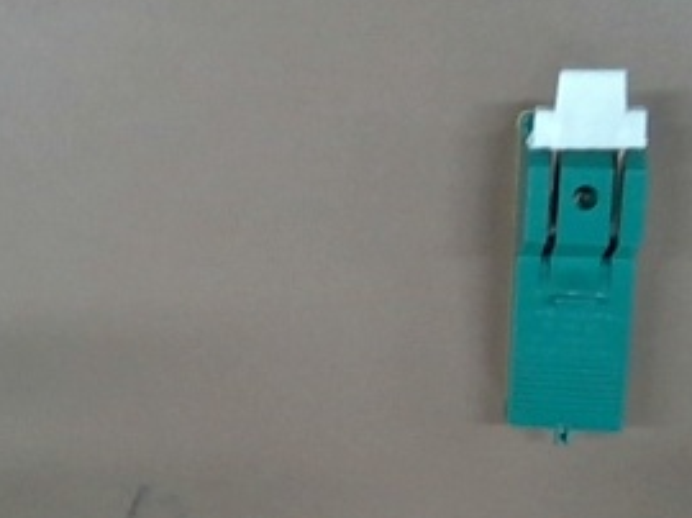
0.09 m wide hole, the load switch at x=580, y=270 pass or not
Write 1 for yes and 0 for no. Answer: 1
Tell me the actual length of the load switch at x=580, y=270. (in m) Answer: About 0.14 m
